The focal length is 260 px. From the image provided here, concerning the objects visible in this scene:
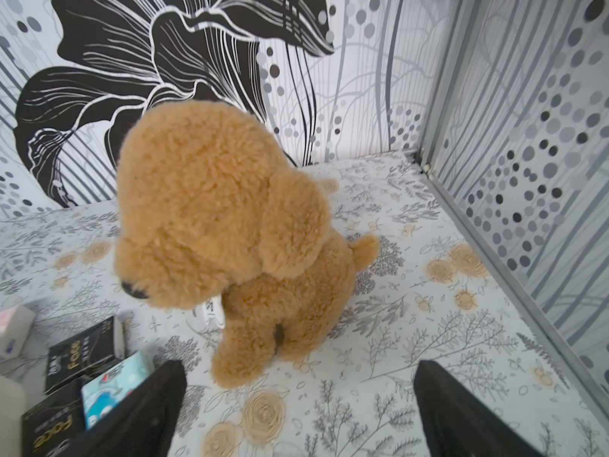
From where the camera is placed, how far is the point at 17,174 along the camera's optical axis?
0.40m

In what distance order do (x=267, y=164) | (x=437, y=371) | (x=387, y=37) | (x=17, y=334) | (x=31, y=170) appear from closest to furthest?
(x=437, y=371) < (x=267, y=164) < (x=17, y=334) < (x=387, y=37) < (x=31, y=170)

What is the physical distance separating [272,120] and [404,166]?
0.23 meters

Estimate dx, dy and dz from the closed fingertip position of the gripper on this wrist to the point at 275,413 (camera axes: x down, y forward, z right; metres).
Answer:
(0.102, 0.132, -0.024)

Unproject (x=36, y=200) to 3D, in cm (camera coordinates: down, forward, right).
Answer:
(-4.5, 43.4, -46.5)

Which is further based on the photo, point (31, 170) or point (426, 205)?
point (31, 170)

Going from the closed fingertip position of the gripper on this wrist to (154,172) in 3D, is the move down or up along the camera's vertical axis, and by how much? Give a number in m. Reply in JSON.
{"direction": "up", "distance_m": 0.077}

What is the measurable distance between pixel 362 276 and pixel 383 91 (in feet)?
0.92

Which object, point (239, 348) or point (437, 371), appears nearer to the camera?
point (437, 371)

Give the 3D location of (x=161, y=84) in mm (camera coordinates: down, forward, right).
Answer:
(-188, 355, -202)

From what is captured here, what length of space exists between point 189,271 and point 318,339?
5.63 inches

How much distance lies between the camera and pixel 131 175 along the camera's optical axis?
12.8 centimetres

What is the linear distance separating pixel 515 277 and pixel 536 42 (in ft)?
0.84

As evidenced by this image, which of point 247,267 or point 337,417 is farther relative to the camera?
point 337,417

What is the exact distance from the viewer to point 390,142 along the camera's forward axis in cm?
47.1

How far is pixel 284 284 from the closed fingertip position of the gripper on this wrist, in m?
0.10

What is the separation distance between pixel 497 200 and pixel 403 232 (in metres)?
0.14

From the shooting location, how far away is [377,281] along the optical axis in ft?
0.99

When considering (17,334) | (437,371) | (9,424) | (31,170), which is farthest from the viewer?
(31,170)

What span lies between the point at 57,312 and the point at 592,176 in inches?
23.58

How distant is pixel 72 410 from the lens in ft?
0.73

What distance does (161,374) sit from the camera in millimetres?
82

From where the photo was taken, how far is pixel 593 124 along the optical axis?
24.0cm

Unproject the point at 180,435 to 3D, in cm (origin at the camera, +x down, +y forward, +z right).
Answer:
(17.0, 22.2, -10.9)

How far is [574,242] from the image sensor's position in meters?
0.27

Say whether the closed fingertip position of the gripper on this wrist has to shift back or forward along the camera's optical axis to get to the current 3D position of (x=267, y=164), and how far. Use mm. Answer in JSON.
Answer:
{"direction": "forward", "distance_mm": 45}

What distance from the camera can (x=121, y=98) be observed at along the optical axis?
1.175 feet
